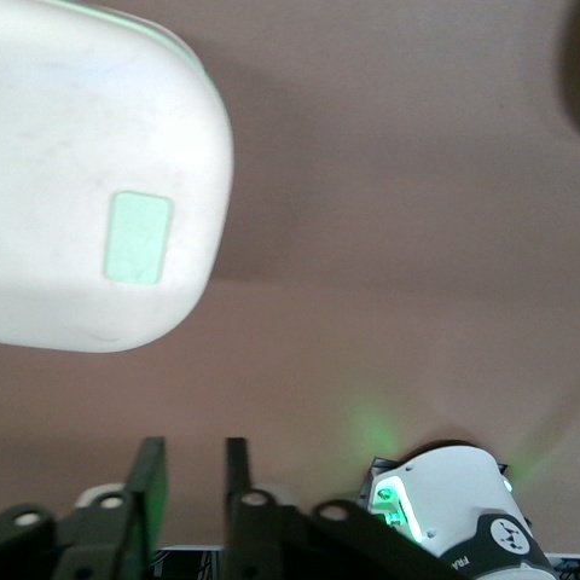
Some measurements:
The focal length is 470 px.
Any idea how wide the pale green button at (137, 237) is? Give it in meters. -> 0.026 m wide.
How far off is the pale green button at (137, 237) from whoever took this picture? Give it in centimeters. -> 20.4 cm from the camera.
